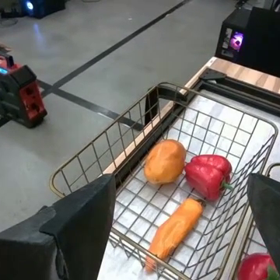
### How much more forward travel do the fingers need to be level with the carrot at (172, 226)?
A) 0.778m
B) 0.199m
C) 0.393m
B

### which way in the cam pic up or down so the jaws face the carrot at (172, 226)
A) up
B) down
B

